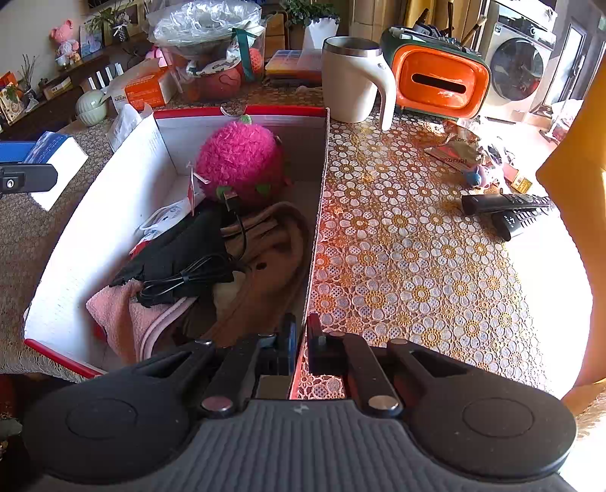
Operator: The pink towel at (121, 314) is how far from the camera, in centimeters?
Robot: 18 centimeters
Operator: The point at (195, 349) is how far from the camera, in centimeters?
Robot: 8 centimeters
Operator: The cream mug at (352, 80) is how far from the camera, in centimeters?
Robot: 35 centimeters
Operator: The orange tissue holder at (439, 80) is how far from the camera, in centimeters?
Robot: 37 centimeters
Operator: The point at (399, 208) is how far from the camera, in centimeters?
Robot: 32 centimeters
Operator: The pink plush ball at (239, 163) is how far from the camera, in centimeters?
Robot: 25 centimeters
